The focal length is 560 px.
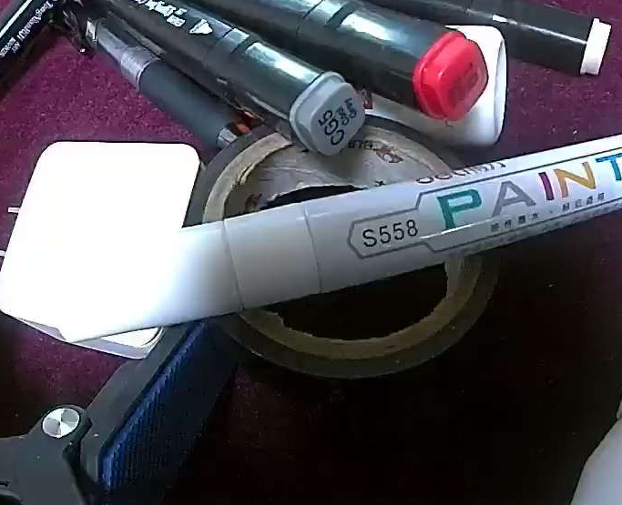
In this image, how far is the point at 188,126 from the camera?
140mm

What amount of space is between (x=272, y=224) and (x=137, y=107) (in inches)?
3.66

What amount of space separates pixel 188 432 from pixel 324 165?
6.0 cm

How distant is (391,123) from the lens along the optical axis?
4.35 inches

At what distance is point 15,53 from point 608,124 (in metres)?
0.190

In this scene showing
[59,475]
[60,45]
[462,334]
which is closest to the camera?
[59,475]

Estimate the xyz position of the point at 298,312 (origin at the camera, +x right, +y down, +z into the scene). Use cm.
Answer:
(-0.3, 1.3, 11.9)

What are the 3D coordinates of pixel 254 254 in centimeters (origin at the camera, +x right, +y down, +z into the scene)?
(-0.9, 0.0, 8.6)

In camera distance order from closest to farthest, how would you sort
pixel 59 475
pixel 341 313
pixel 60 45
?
pixel 59 475 → pixel 341 313 → pixel 60 45

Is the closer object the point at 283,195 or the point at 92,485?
the point at 92,485

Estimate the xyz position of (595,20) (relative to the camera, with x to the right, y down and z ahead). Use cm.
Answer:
(6.8, -5.6, 11.5)

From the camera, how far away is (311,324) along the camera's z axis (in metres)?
0.118

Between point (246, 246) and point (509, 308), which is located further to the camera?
point (509, 308)

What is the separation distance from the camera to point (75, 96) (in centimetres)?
16.8

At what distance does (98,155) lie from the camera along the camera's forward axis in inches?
4.85

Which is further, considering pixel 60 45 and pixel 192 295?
pixel 60 45

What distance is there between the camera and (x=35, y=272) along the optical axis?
0.380 feet

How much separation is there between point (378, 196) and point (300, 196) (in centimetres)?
3.2

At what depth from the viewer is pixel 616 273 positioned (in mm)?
107

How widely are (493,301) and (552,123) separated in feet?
0.159

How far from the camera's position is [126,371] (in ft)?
0.307

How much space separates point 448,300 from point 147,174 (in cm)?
6.7

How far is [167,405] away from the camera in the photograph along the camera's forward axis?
0.304 feet
